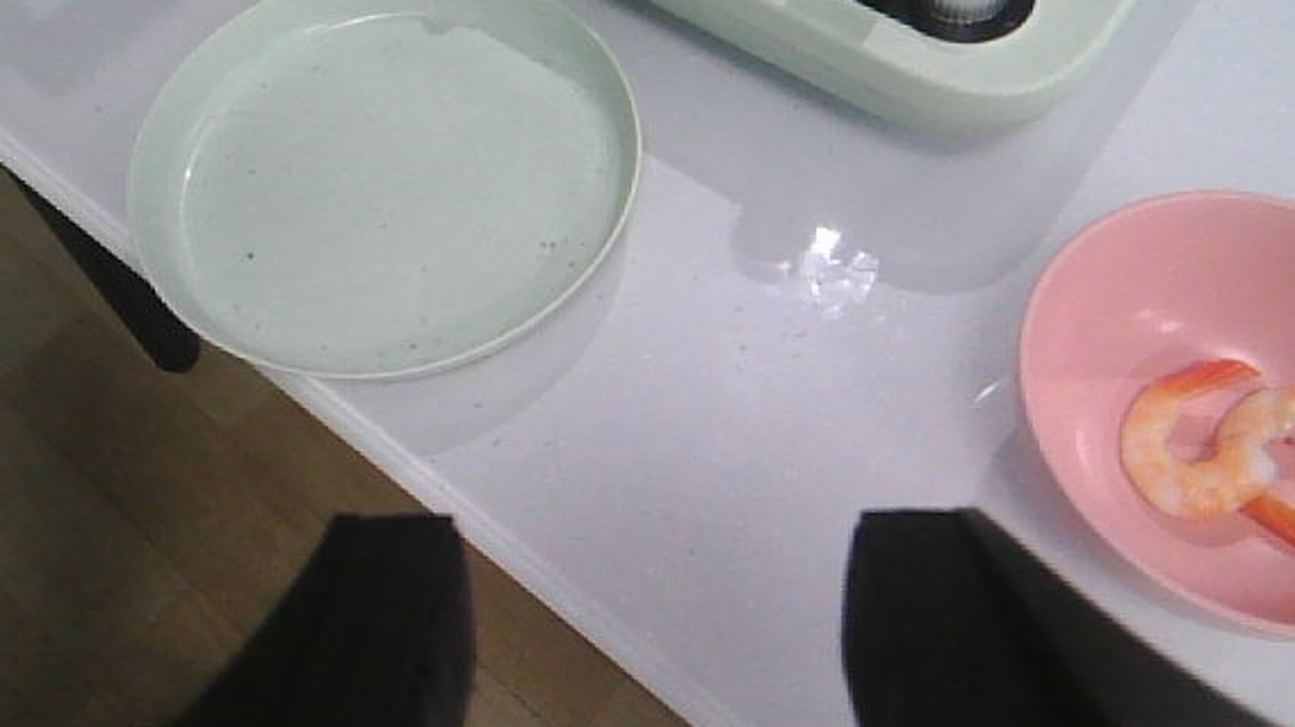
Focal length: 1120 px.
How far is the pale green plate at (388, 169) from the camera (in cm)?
40.7
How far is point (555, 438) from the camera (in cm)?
37.5
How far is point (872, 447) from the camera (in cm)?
37.2
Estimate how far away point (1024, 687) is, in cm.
8.7
